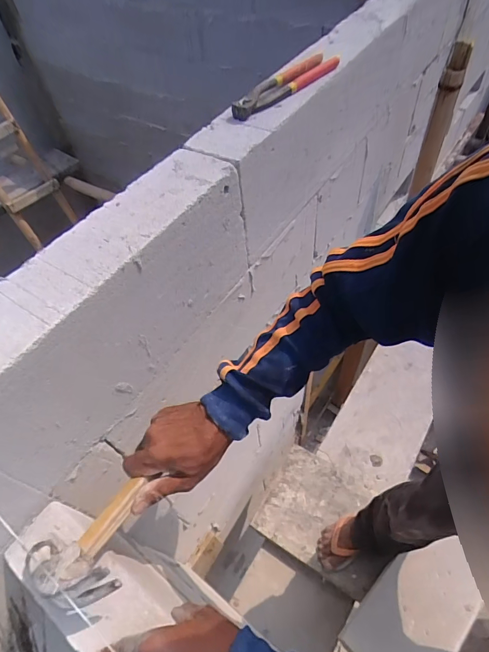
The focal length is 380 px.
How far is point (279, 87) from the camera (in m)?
0.560
